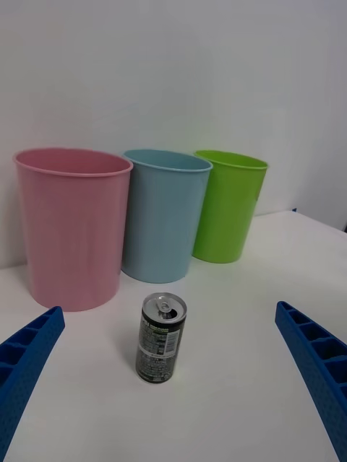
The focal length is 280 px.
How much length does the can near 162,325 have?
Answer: about 11.2 centimetres
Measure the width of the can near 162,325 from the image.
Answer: about 4.9 centimetres
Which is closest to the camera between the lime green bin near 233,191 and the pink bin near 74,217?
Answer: the pink bin
